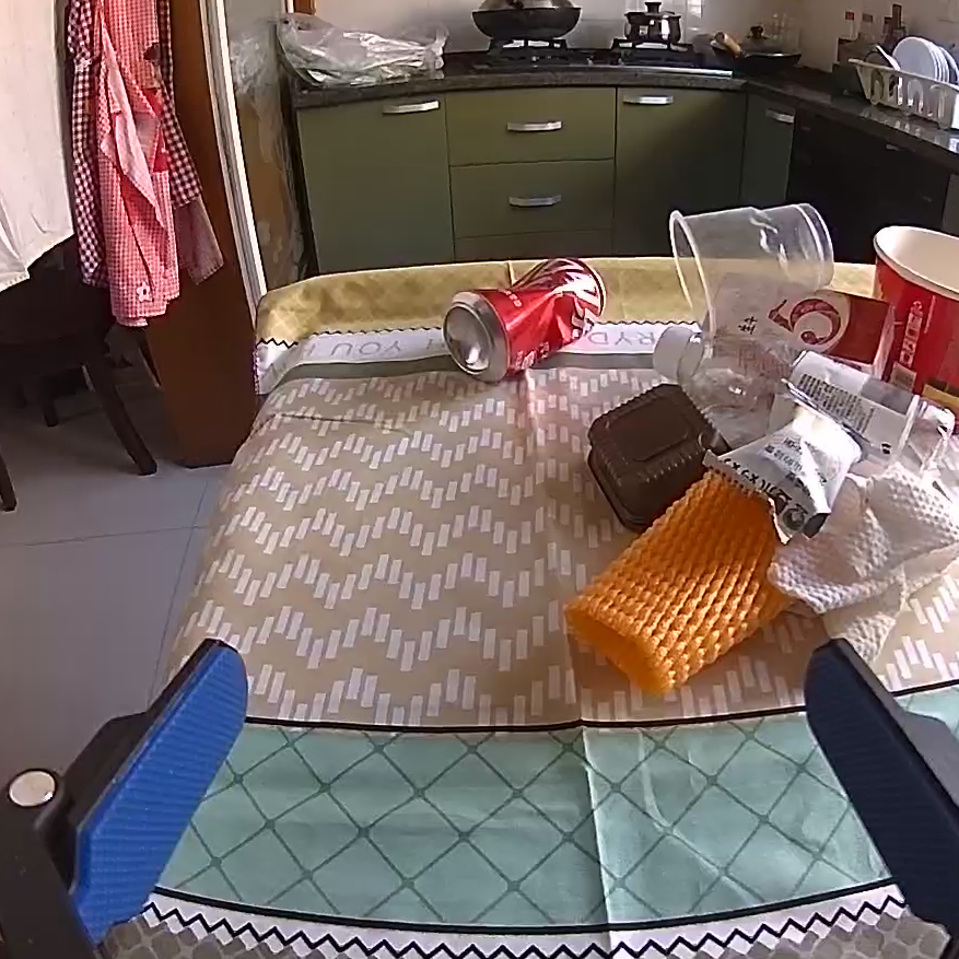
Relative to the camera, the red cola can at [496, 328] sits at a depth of 406 mm.
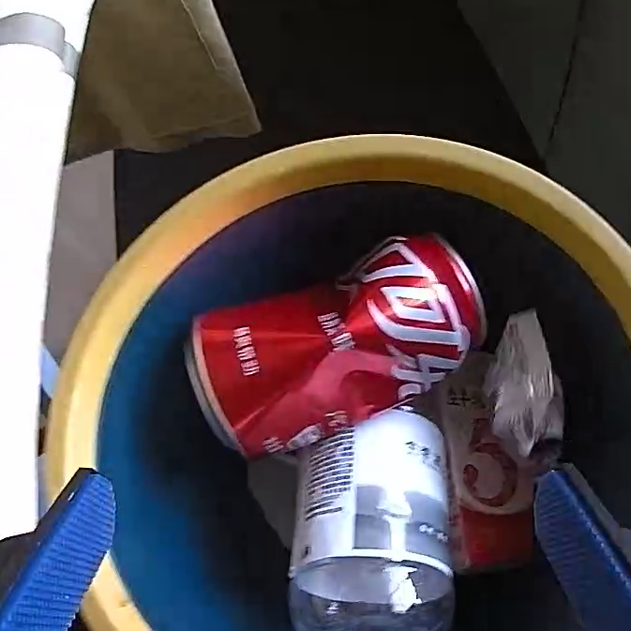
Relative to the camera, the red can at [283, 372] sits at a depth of 203 mm.
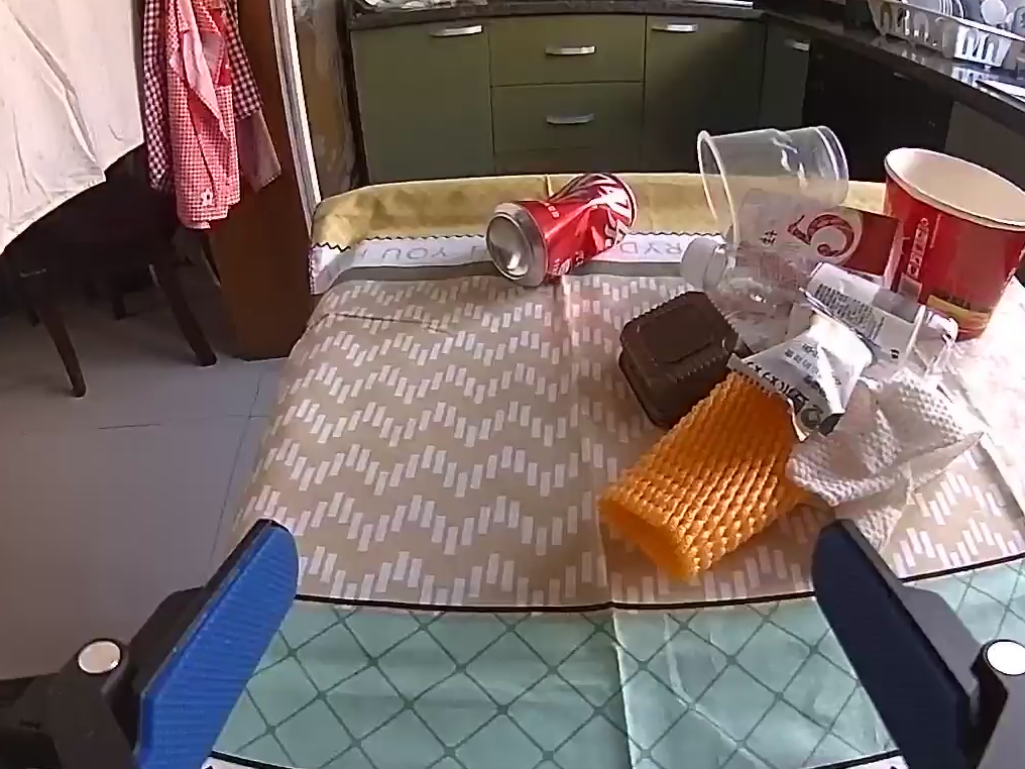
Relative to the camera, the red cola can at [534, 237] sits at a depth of 406 mm.
